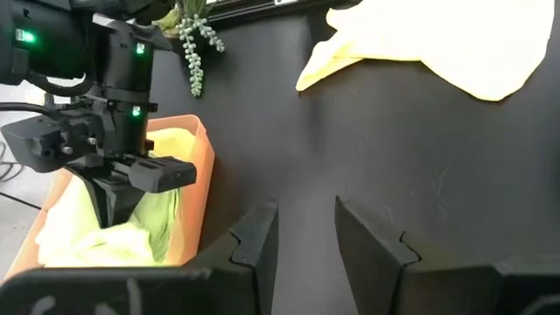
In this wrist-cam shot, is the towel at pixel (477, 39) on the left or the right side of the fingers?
right
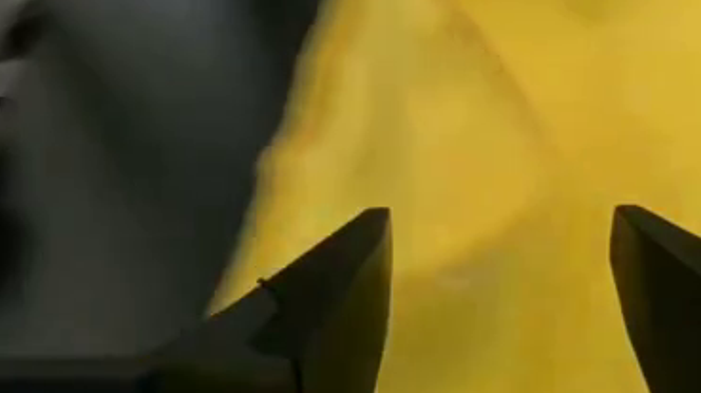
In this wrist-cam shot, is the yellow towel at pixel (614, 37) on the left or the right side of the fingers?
right
